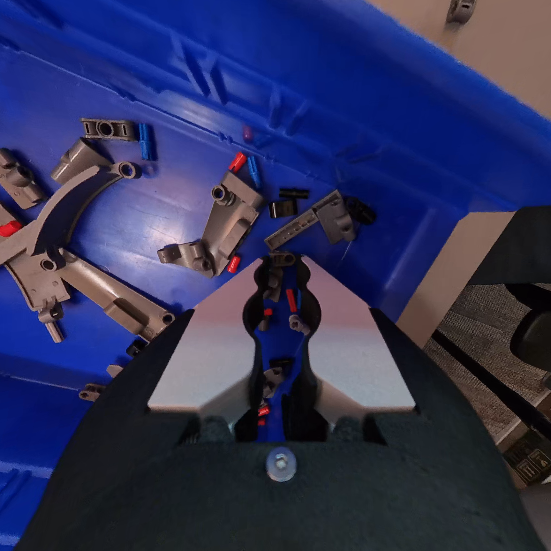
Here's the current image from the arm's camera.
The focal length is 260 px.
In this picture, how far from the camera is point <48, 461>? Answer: 139 millimetres
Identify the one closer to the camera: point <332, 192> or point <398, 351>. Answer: Point <398, 351>
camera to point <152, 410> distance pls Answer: 62 millimetres
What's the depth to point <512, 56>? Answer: 128 millimetres
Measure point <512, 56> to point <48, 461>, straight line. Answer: 319 millimetres
